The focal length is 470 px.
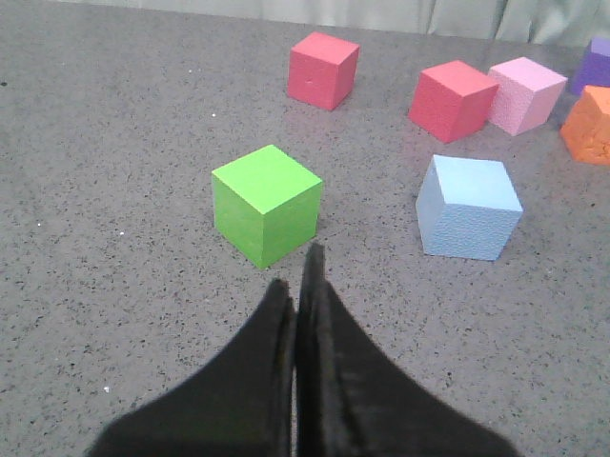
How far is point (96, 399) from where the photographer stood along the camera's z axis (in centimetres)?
28.0

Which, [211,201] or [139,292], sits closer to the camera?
[139,292]

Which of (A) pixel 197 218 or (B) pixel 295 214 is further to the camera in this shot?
(A) pixel 197 218

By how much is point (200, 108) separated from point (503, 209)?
33.4 cm

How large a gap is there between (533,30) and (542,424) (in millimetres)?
641

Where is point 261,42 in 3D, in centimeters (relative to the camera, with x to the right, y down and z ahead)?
(-6.2, -23.2, 66.0)

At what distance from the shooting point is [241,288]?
13.66 inches

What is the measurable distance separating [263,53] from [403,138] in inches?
9.55

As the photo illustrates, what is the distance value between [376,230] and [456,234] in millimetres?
66

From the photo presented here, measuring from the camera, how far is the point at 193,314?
328mm

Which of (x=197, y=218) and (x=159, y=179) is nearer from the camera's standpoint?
(x=197, y=218)

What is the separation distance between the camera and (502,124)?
541 mm

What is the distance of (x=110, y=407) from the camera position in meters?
0.277

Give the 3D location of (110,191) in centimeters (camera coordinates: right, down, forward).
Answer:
(-17.1, -1.4, 41.0)

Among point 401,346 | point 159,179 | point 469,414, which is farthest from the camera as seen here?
point 159,179

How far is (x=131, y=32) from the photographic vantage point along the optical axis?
0.644m

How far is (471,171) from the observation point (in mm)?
380

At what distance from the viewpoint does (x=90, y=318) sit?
0.319m

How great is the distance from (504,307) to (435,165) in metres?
0.123

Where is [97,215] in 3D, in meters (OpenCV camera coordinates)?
(-0.172, 0.007, 0.388)

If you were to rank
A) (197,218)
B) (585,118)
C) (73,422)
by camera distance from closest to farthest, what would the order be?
(73,422), (197,218), (585,118)

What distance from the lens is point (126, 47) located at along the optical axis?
61.3 cm

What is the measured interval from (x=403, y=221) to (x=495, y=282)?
9.0 centimetres
